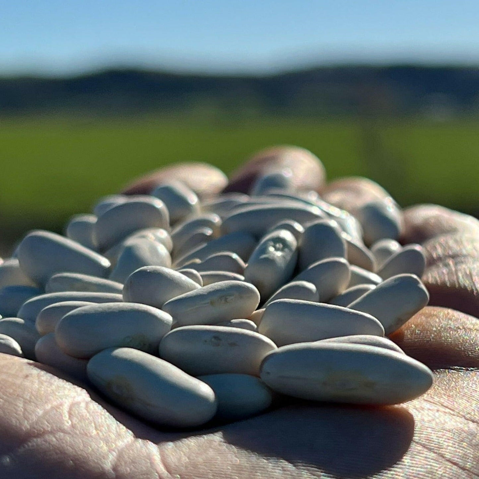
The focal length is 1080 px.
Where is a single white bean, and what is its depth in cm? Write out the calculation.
Pixel: (346, 373)
Edges: (261, 367), (432, 380)
Apparent span = √((432 - 261)² + (380 - 367)²) = 171 px
Real span ≈ 1.6 cm
Distance = focal length × real span / apparent span = 1080 × 1.6 / 171 = 10.1 cm
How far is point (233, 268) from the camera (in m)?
0.12
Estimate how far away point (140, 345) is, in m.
0.11
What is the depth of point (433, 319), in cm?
12.2
